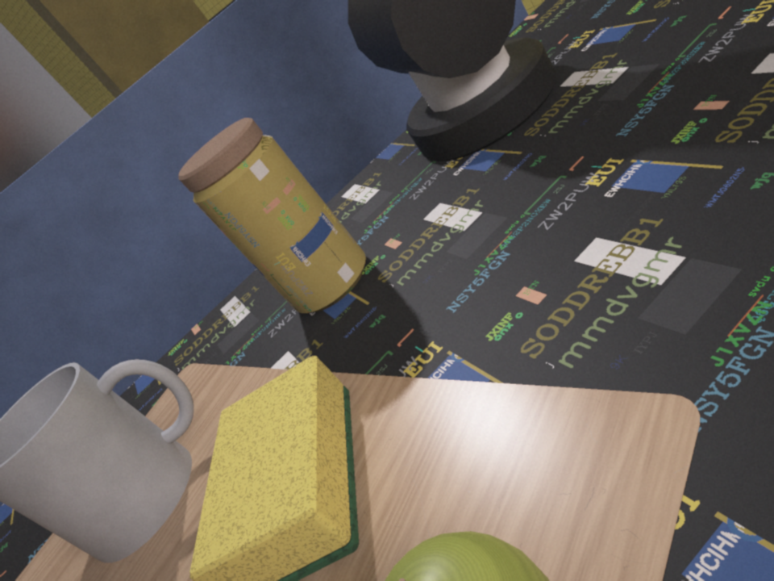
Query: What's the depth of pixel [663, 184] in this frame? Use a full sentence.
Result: The camera sees pixel [663, 184] at a depth of 0.347 metres.
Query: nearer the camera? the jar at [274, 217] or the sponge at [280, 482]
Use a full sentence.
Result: In this photo, of the jar at [274, 217] and the sponge at [280, 482], the one closer to the camera is the sponge.
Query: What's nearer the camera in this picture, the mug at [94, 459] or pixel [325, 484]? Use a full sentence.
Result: Of the mug at [94, 459] and pixel [325, 484], the one in front from the camera's view is pixel [325, 484].
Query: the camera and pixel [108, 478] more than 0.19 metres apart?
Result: Yep
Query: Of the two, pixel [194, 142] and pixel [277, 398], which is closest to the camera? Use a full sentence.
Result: Of pixel [194, 142] and pixel [277, 398], nearest the camera position is pixel [277, 398].
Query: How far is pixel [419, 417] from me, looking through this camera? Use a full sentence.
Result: In this image, the depth of pixel [419, 417] is roughly 0.325 metres.
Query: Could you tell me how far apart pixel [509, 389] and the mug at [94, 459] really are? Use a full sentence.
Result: Taking depth into account, pixel [509, 389] and the mug at [94, 459] are 0.250 metres apart.
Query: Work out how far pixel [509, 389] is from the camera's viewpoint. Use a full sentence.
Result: The distance between the lens and pixel [509, 389] is 0.302 metres.
